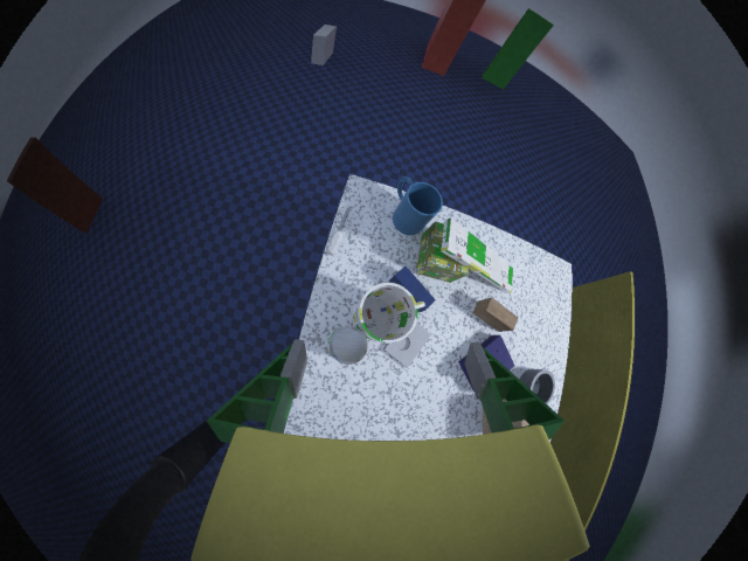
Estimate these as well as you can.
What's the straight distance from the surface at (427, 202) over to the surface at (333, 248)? about 212 millimeters
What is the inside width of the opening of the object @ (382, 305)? about 83 millimeters
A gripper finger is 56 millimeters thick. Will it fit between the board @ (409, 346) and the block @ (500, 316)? yes
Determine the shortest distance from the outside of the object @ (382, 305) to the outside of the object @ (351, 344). about 7 millimeters
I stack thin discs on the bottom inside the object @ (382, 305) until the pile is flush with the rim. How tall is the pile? about 109 millimeters
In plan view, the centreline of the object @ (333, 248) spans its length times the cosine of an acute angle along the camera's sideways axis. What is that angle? about 72°
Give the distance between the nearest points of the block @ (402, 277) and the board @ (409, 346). about 18 millimeters
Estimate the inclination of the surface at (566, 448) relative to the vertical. about 0°
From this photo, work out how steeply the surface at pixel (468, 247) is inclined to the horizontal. about 25°
